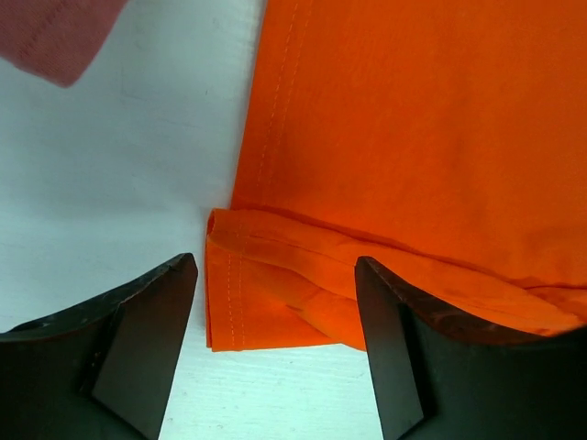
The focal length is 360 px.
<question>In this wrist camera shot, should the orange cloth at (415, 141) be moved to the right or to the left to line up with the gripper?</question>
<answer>Left</answer>
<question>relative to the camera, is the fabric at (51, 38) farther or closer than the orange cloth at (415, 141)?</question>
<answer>Closer</answer>
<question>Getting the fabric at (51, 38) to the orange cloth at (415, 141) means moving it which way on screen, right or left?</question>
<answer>Right</answer>
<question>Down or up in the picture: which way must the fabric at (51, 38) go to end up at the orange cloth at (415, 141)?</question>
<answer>Down</answer>
